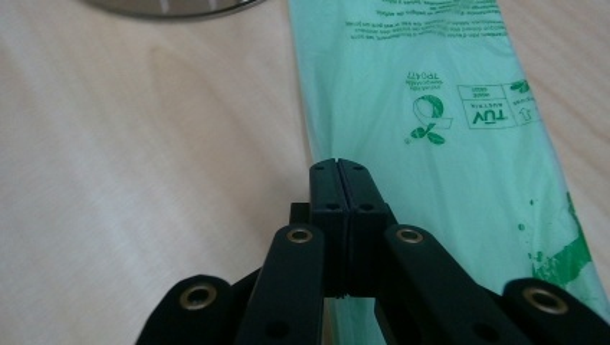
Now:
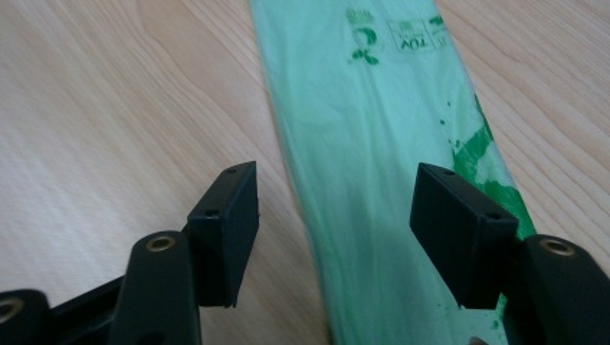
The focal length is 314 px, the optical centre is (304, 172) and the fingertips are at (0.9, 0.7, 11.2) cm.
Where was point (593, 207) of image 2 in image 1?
out of view
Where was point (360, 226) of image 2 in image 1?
out of view
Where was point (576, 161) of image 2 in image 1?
out of view
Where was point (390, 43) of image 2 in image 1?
[460, 116]
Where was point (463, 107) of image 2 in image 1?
[551, 208]
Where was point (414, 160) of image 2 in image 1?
[483, 278]
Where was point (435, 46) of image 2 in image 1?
[516, 121]
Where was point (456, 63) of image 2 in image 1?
[544, 147]
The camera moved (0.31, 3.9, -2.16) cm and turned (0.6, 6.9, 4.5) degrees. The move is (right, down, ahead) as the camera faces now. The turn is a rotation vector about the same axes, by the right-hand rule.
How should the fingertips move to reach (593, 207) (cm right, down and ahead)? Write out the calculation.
Match in image 1: out of view, so can't triangulate
Depth by eye ≈ 14.0 cm
Right of the camera = (x − centre x) × depth / focal length = (593 − 304) × 14.0 / 314 = 12.9 cm
Down from the camera = (y − centre y) × depth / focal length = (207 − 172) × 14.0 / 314 = 1.6 cm
Offset = (right, down, depth) − fingertips = (12.9, 1.6, 14.0) − (0.9, 0.7, 11.2) = (12.0, 0.9, 2.8) cm
Would closing now pinch that exact spot? no
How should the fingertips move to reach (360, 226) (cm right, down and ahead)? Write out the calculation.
Match in image 1: out of view, so can't triangulate
Depth by eye ≈ 12.0 cm
Right of the camera = (x − centre x) × depth / focal length = (360 − 304) × 12.0 / 314 = 2.1 cm
Down from the camera = (y − centre y) × depth / focal length = (226 − 172) × 12.0 / 314 = 2.1 cm
Offset = (right, down, depth) − fingertips = (2.1, 2.1, 12.0) − (0.9, 0.7, 11.2) = (1.2, 1.4, 0.8) cm
Would closing now pinch that exact spot? maybe
